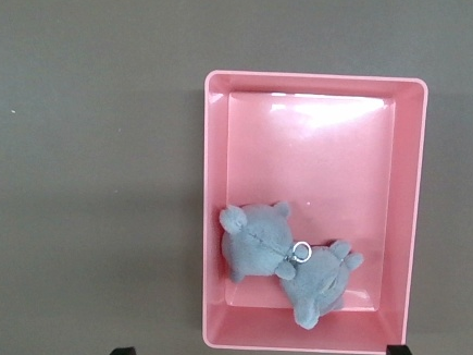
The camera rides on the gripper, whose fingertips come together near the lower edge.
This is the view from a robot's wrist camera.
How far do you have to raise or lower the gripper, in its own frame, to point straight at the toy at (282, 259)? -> down: 5.6 cm
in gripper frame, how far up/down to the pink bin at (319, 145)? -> up: 8.5 cm
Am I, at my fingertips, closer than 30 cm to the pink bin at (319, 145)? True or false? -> false
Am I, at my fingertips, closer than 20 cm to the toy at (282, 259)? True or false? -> false
